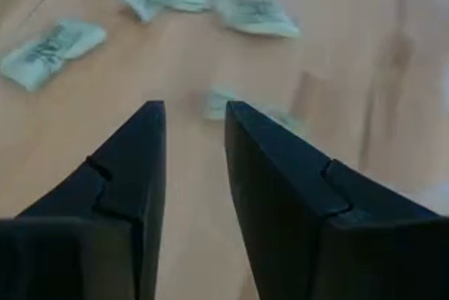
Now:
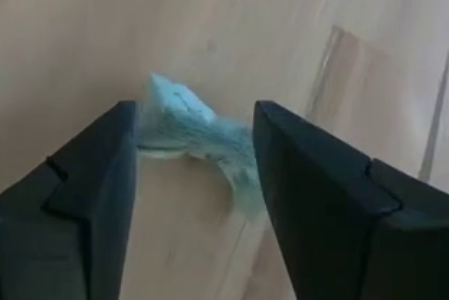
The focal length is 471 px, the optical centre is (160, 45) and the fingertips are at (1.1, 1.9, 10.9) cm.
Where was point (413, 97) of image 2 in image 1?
[351, 106]
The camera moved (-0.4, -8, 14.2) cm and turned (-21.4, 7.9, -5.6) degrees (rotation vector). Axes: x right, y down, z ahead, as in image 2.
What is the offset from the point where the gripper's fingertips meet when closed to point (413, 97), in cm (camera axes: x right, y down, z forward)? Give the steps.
Match in image 1: (351, 106)
Lens distortion: small
With the camera's turn undone = (351, 106) rotated by (21.4, -7.9, 5.6) degrees = (283, -56)
Parallax in y = -56 - 97 = -153 px
Pixels from centre = -56 - 45 = -101 px
Depth = (focal length × move down - pixels from centre × move ahead) / parallax = (471 × (-8) - (-101) × 14.2) / (-153) = (-3768 - (-1434.2)) / (-153) = -2333.8 / (-153) = 15.3 cm
Right of the camera = (x - centre x) × depth / focal length = (413 - 160) × 15.3 / 471 = 8.2 cm
Down from the camera = (y - centre y) × depth / focal length = (97 - 45) × 15.3 / 471 = 1.7 cm
From the fingertips = (right, down, depth) - fingertips = (8.2, 1.7, 15.3) - (1.1, 1.9, 10.9) = (7.1, -0.2, 4.4) cm
Is that point where the fingertips would close? no
